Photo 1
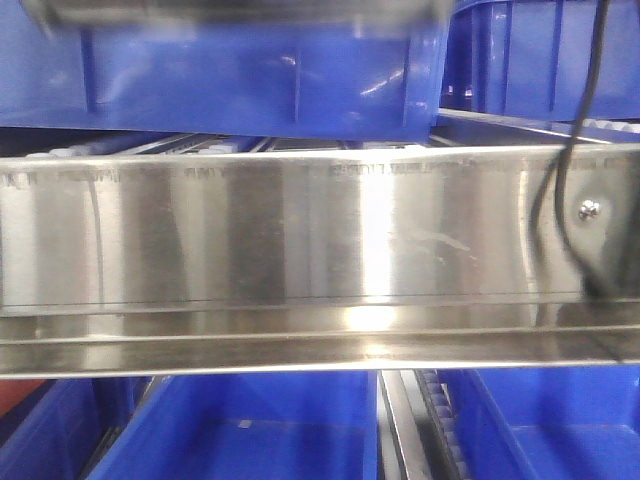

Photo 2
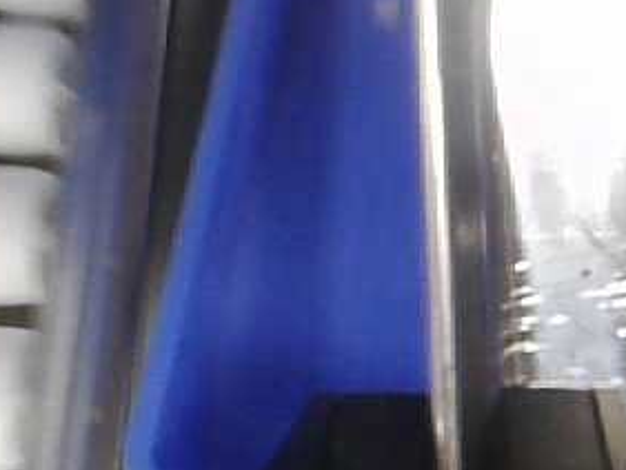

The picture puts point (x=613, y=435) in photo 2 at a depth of 103 millimeters.
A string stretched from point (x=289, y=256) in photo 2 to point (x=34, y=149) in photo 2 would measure 274 millimeters.
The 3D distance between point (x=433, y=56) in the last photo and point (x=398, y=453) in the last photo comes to 59 millimeters.
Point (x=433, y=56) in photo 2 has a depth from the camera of 141 millimeters.
